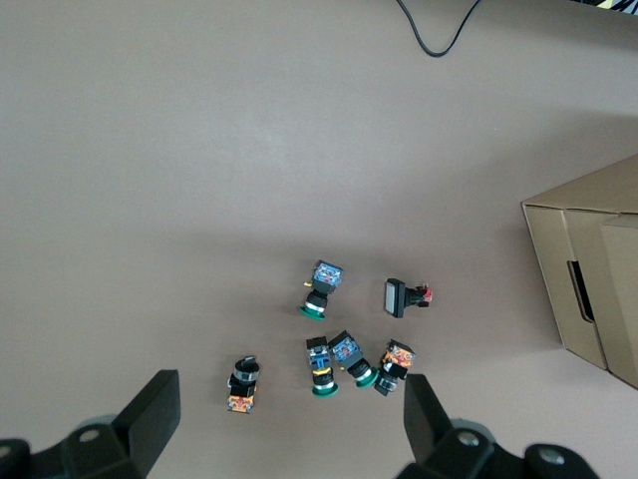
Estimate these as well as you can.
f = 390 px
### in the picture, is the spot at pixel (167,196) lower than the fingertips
No.

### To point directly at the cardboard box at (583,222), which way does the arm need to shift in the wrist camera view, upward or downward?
In the camera picture, the jaws need to travel toward the cardboard box by going up.

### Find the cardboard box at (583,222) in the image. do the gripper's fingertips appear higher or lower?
In the image, the gripper's fingertips appear lower than the cardboard box at (583,222).

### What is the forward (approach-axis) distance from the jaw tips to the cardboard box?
In the pointing direction, the distance still to close between the jaws and the cardboard box is 28.3 centimetres.

